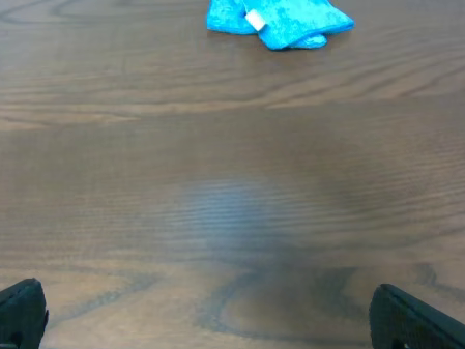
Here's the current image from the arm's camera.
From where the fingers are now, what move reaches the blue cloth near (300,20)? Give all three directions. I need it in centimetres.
11.0 cm to the right, 8.4 cm up, 36.2 cm forward.
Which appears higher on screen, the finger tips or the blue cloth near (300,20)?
The blue cloth near (300,20).
